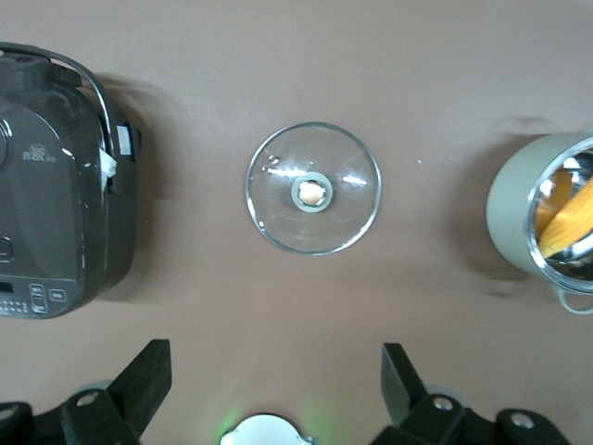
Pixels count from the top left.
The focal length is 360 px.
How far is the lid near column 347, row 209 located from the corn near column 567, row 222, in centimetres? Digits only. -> 35.6
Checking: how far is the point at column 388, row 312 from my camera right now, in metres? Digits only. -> 0.689
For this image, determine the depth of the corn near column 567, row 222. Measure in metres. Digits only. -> 0.577
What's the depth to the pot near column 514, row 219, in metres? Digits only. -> 0.541
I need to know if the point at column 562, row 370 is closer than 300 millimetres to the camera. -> No.
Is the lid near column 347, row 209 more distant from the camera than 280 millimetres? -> Yes.
